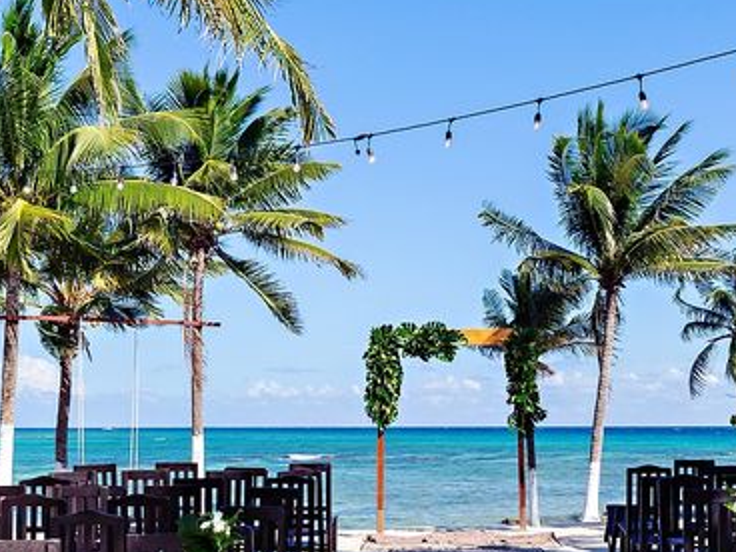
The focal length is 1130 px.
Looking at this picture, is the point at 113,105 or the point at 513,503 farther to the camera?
the point at 513,503

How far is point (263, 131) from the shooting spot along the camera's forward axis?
19724 millimetres

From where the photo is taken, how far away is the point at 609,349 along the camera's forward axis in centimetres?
1714

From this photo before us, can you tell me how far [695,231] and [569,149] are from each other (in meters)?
2.48

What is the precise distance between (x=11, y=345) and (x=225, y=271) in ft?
14.4

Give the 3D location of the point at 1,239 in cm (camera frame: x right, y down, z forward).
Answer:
(-421, -42, 1349)

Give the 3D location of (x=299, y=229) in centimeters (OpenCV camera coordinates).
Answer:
(-116, -79, 1942)

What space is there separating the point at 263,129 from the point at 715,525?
14.2 meters

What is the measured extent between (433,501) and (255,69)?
72.7 ft

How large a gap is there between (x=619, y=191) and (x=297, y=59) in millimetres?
9122

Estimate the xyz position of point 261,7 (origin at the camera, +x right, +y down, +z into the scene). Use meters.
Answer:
(-0.81, -2.05, 8.82)

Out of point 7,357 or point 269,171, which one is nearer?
point 7,357

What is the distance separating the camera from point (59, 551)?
16.1ft

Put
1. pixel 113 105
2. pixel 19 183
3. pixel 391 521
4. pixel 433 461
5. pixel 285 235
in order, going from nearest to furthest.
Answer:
pixel 113 105 → pixel 19 183 → pixel 285 235 → pixel 391 521 → pixel 433 461

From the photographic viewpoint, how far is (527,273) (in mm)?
17072

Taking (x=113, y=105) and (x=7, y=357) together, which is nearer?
(x=113, y=105)

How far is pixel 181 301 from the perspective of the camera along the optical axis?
24074mm

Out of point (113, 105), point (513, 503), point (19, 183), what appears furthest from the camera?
point (513, 503)

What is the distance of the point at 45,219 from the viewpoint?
46.4 ft

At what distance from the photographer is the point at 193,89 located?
19.6 metres

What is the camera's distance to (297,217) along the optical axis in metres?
18.1

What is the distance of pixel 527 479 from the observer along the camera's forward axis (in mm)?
17169

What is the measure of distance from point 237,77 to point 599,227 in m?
6.98
